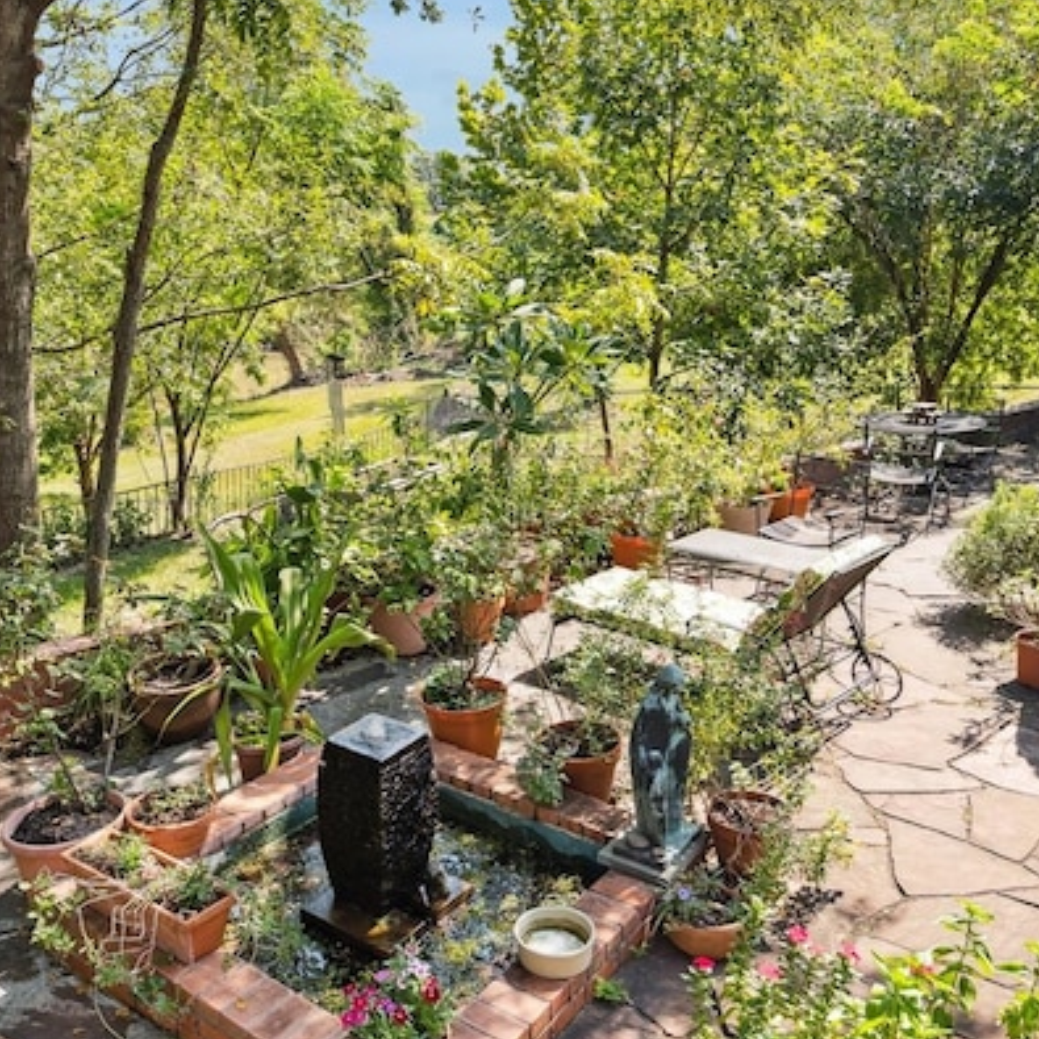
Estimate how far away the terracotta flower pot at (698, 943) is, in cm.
347.7
